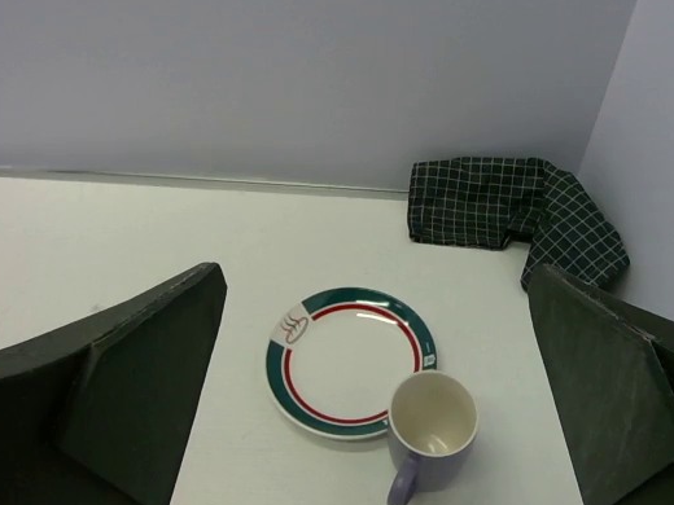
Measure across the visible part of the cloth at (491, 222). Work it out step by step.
Physical span ~ 28.5 cm
Endpoints: (407, 221), (612, 225)
Span in pixels = sqrt((612 - 407)**2 + (225 - 221)**2) = 205 px
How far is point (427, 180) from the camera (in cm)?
80.4
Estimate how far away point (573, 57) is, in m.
0.698
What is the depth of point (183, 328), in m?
0.119
